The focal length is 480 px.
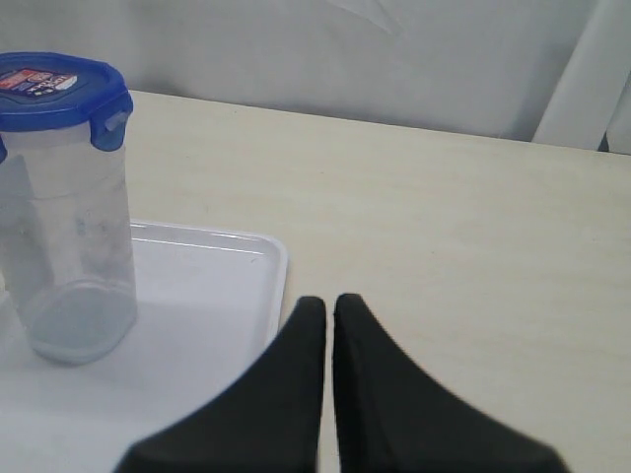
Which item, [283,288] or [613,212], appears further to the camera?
[613,212]

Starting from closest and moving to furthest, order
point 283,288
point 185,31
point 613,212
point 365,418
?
point 365,418
point 283,288
point 613,212
point 185,31

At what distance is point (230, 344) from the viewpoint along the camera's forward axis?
34.4cm

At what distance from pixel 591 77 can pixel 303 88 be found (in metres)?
0.394

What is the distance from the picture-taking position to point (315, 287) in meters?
0.402

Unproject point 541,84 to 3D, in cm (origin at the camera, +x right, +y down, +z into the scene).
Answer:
(31.9, -18.8, 69.1)

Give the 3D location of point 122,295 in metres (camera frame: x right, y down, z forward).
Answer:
(-0.125, 0.051, 0.319)

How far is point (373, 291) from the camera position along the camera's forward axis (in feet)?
1.336

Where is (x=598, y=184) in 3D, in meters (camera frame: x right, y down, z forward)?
(0.370, -0.043, 0.639)

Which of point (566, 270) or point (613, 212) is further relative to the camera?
point (613, 212)

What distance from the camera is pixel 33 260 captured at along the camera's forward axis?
0.854ft

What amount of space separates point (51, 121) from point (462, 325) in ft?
1.039

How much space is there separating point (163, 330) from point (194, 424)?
0.304 m

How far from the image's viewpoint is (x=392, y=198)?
21.25 inches

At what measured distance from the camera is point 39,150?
22.3 centimetres

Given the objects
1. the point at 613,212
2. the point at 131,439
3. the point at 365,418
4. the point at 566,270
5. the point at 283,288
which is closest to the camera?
the point at 365,418

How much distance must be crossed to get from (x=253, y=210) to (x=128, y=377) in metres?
0.213

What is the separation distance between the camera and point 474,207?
1.795ft

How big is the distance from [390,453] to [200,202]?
451 millimetres

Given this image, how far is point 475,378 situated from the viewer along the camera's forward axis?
13.58 inches

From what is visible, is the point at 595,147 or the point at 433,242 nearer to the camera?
the point at 433,242

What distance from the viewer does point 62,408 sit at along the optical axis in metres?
0.290

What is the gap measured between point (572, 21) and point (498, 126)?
16.3 centimetres
